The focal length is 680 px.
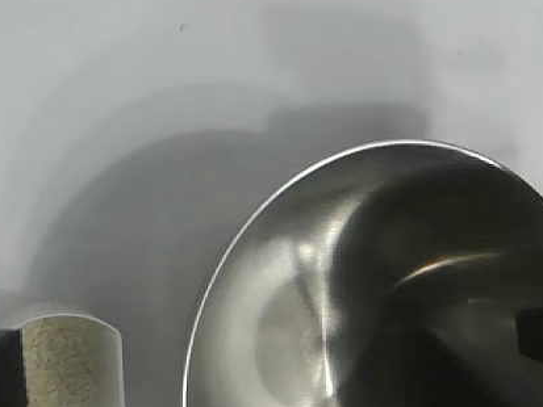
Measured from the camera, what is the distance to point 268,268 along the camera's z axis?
1.177 feet

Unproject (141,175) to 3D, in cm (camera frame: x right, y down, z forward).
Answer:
(-6.8, -1.5, 34.9)

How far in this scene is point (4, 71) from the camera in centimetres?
32.5

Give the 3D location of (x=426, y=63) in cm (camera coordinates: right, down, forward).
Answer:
(8.9, -8.1, 40.5)

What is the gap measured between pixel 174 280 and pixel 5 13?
15.7 centimetres

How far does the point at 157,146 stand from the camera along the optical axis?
352 mm

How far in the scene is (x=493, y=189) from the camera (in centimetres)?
32.3

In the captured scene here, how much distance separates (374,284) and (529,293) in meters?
0.077

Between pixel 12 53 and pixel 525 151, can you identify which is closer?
pixel 12 53

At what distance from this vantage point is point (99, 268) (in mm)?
344

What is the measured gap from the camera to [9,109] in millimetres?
326

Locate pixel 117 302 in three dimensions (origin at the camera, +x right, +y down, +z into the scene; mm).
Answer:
(-80, 52, 347)

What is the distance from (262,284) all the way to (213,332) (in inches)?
1.45

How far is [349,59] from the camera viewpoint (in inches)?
15.27

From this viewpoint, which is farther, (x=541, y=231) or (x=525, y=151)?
(x=525, y=151)

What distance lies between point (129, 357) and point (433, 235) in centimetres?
16.9

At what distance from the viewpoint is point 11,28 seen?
32.5cm

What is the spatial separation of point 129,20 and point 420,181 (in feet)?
0.544

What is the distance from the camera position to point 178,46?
35.4cm

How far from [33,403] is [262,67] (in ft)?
0.685
